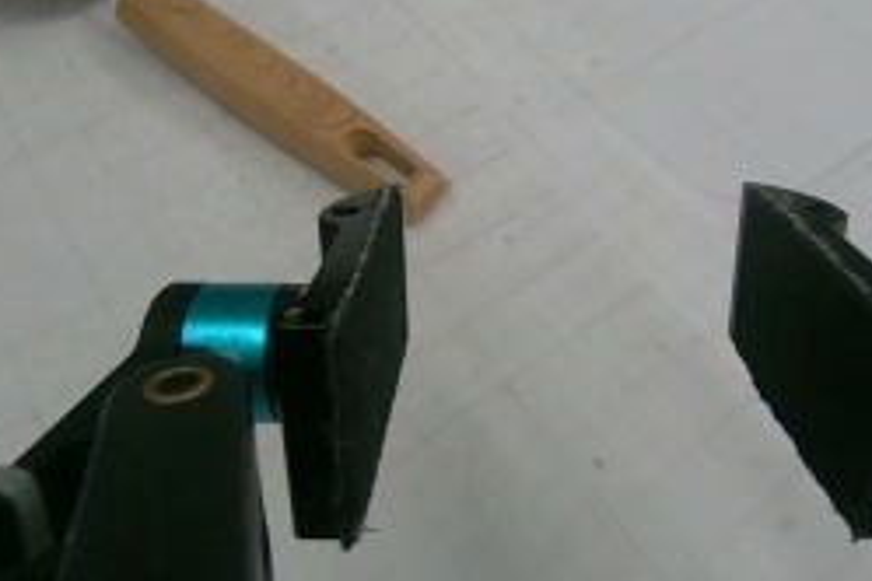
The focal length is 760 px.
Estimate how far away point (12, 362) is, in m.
0.186
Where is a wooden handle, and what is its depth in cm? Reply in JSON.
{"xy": [264, 85], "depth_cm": 21.9}
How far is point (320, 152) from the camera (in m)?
0.214
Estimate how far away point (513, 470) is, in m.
0.177
